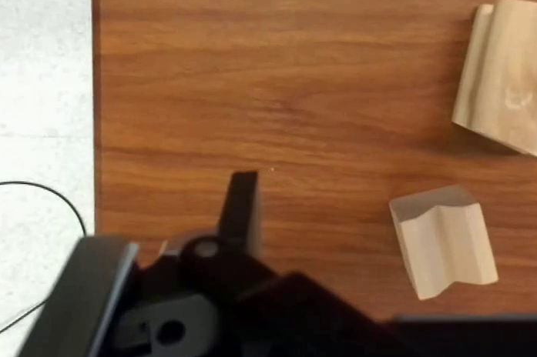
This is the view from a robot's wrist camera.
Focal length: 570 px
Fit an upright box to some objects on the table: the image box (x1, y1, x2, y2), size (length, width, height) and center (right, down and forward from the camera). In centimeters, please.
1. small wooden block: [389, 185, 498, 299]; [3.3, 3.0, 3.2]; [6.3, 2.1, 21.0] cm

